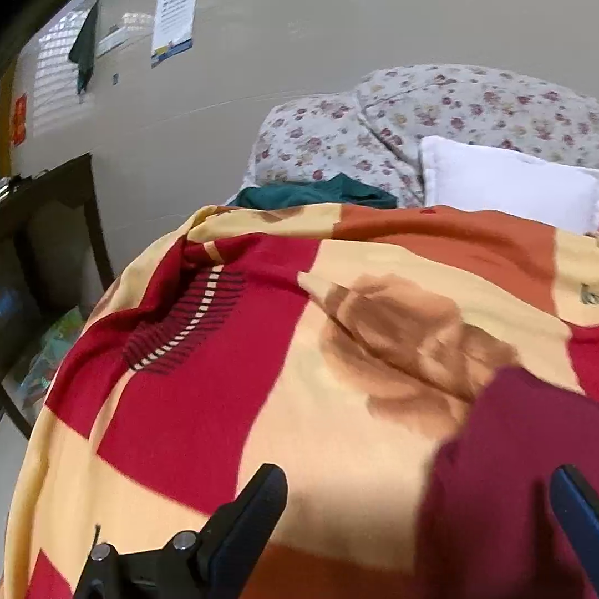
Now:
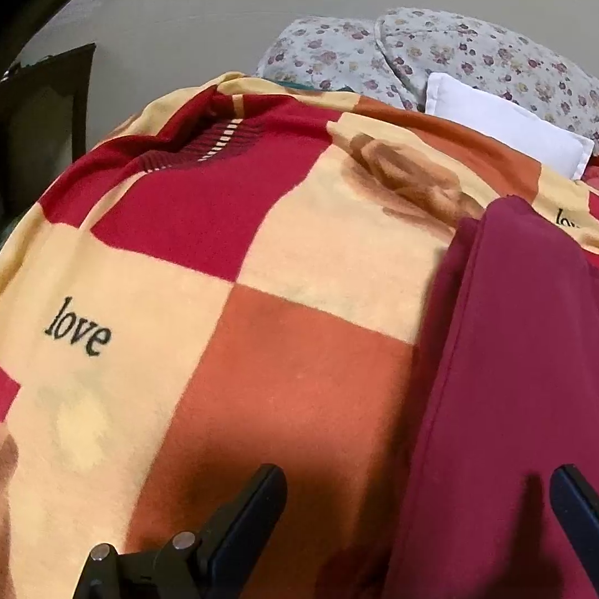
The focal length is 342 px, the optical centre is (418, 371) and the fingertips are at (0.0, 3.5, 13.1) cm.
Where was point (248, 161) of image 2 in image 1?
[227, 344]
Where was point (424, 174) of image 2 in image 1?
[414, 322]
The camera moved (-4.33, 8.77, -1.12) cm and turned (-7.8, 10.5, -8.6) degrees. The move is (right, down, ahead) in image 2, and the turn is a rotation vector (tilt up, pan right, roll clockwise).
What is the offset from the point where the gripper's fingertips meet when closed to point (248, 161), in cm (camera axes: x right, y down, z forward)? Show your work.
In image 1: (227, 344)
Lens distortion: too large to triangulate
Estimated depth ≈ 20.0 cm
Right of the camera ≈ -12.9 cm
Down from the camera ≈ -15.9 cm
Offset = (right, down, depth) - fingertips = (-12.9, -15.9, 20.0) - (0.0, 3.5, 13.1) = (-12.9, -19.4, 6.9) cm
Between the fingers? no
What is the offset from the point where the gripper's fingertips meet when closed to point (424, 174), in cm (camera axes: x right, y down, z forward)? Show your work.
In image 1: (414, 322)
Lens distortion: too large to triangulate
Estimated depth ≈ 24.1 cm
Right of the camera ≈ 0.5 cm
Down from the camera ≈ -15.7 cm
Offset = (right, down, depth) - fingertips = (0.5, -15.7, 24.1) - (0.0, 3.5, 13.1) = (0.5, -19.2, 11.0) cm
Between the fingers? no
